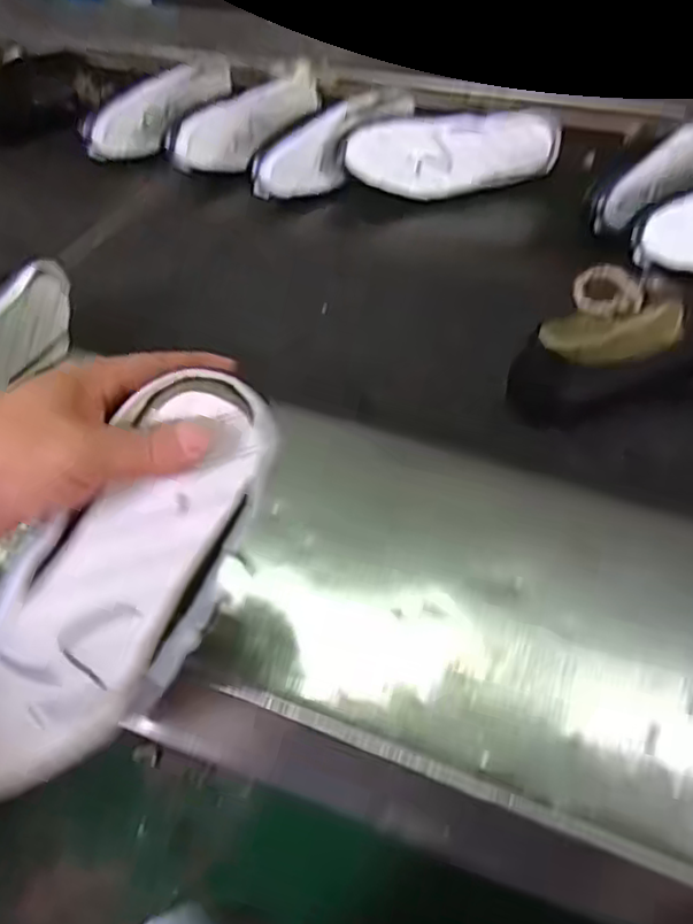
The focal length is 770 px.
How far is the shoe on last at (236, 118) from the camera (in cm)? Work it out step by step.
Endpoints: (173, 164), (319, 93)
True size ~ 20.7 cm
Size in the image = sqrt((319 - 173)**2 + (164 - 93)**2) = 162 px
Depth = focal length * true size / size in the image = 770 * 20.7 / 162 = 98.4 cm
